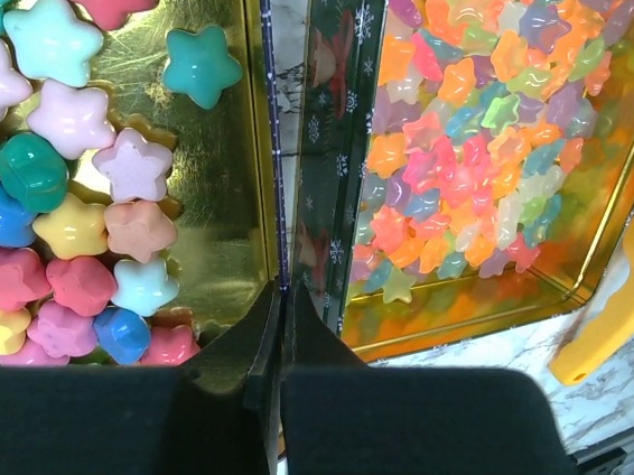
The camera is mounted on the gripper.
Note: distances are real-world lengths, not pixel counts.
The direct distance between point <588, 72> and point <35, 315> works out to 11.0 in.
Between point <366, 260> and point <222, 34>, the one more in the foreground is point <222, 34>.
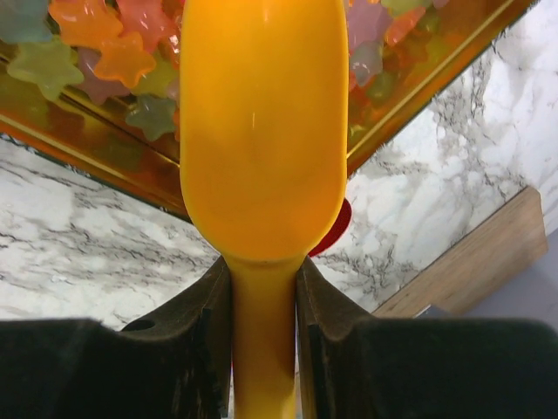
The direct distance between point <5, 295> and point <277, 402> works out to 6.7 in.
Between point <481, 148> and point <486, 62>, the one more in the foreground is point <486, 62>.
